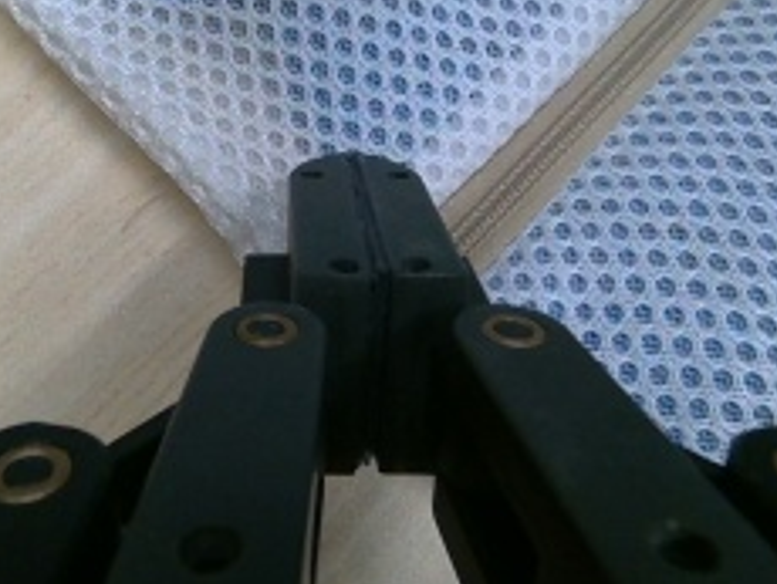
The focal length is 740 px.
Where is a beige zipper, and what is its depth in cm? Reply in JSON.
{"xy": [494, 207], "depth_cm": 10.6}
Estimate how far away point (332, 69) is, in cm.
11.3
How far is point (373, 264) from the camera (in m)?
0.079
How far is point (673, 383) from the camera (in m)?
0.097
